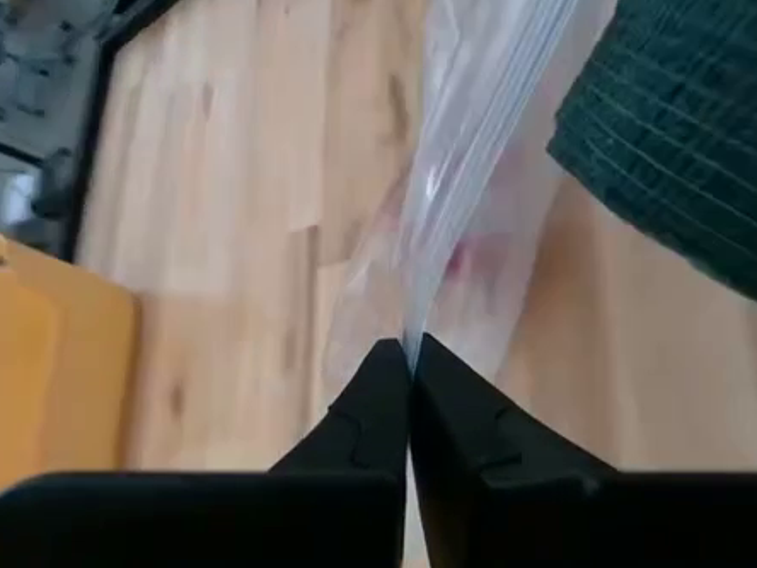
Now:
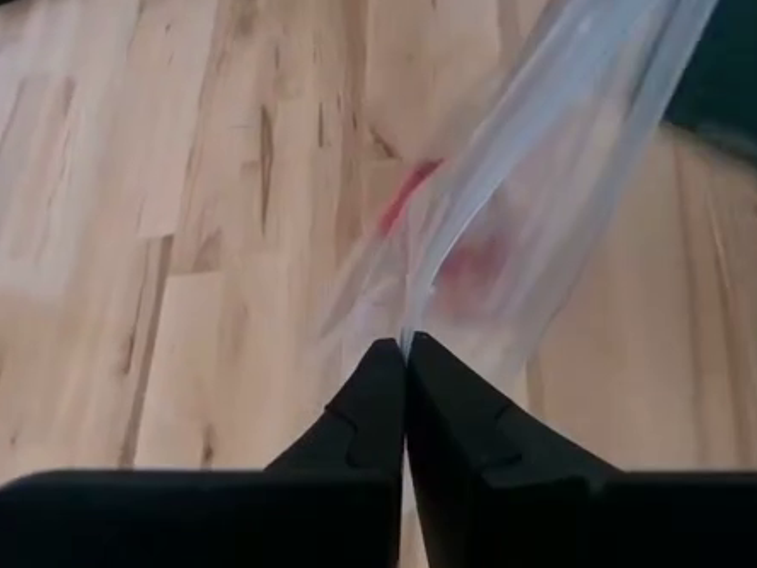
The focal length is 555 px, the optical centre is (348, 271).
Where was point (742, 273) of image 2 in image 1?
out of view
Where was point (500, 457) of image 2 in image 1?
on the gripper
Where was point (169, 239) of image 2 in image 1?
[314, 230]
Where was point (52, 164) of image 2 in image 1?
[202, 170]
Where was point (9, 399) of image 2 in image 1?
[196, 397]
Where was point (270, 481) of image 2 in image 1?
on the gripper
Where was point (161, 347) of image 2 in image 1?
[321, 339]
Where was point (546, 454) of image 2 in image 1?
on the gripper
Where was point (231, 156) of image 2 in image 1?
[364, 132]
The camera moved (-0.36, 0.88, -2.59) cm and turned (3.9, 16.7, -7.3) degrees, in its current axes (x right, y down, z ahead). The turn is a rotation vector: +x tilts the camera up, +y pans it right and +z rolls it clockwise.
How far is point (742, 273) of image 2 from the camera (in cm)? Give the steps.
Same point in image 1: out of view, so can't triangulate
Depth by eye ≈ 25.1 cm
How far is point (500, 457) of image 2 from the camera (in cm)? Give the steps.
Same point in image 1: it moves with the camera, so can't triangulate
Depth by eye ≈ 6.1 cm
